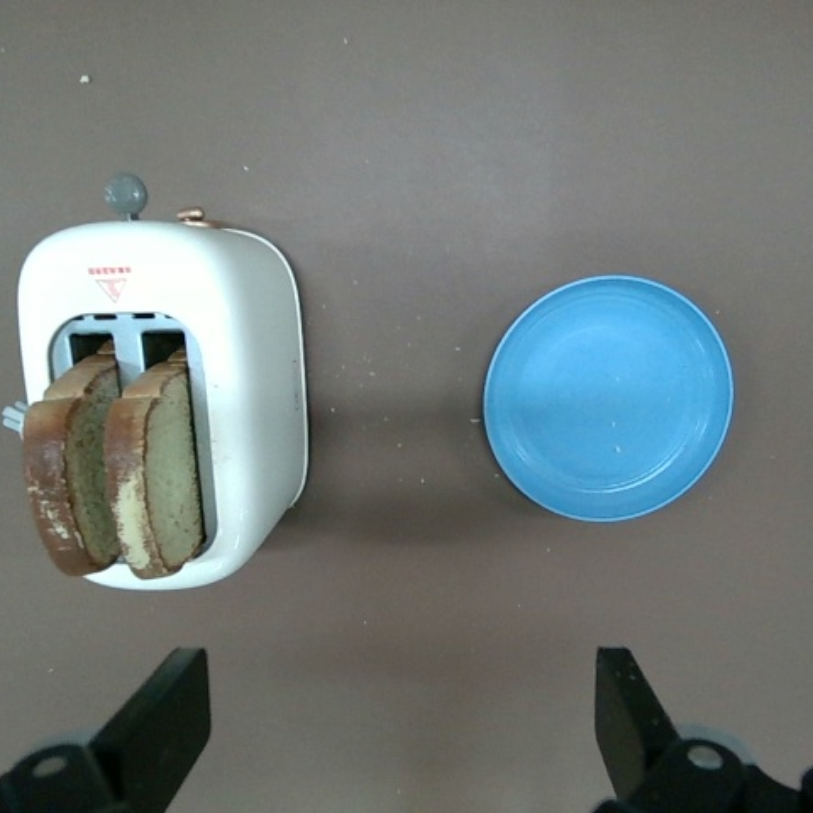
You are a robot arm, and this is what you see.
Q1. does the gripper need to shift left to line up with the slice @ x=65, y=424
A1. Yep

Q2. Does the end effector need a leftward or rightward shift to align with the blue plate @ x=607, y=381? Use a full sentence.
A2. With respect to the fingers, the blue plate @ x=607, y=381 is located on the right.

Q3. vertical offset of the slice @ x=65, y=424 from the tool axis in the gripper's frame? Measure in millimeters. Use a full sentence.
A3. The TCP, moving up or down in gripper coordinates to center on the slice @ x=65, y=424, needs to go 43 millimeters up.

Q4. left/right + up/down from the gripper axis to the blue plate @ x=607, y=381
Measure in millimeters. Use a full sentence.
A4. The sideways and vertical offset from the gripper's axis to the blue plate @ x=607, y=381 is 141 millimeters right and 55 millimeters up.

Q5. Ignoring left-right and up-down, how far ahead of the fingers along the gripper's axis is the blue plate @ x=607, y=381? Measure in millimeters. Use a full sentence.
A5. For the fingertips to be even with the blue plate @ x=607, y=381, the arm must advance 377 millimeters.

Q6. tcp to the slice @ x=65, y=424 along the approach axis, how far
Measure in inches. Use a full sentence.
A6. For the fingertips to be even with the slice @ x=65, y=424, the arm must advance 6.3 inches.

